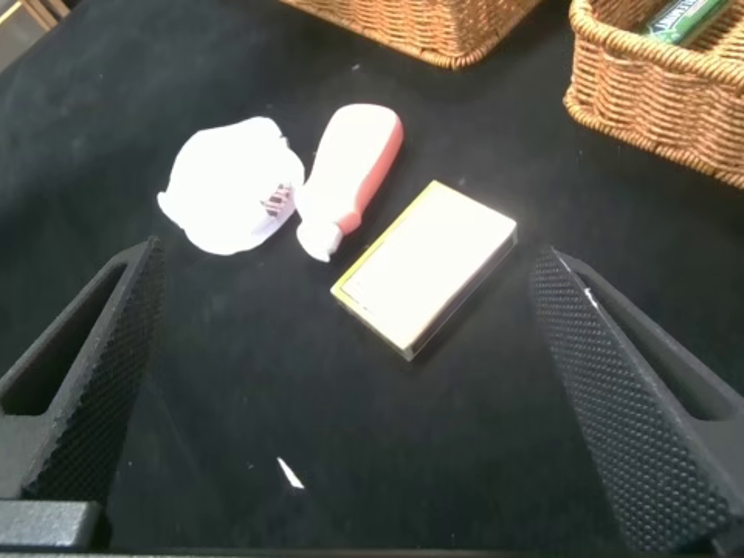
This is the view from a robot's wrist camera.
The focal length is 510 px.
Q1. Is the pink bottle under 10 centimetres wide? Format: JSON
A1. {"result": true}

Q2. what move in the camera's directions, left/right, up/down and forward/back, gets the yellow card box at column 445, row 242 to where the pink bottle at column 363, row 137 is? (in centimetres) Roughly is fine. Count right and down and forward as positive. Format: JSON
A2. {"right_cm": -4, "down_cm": -7, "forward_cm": 5}

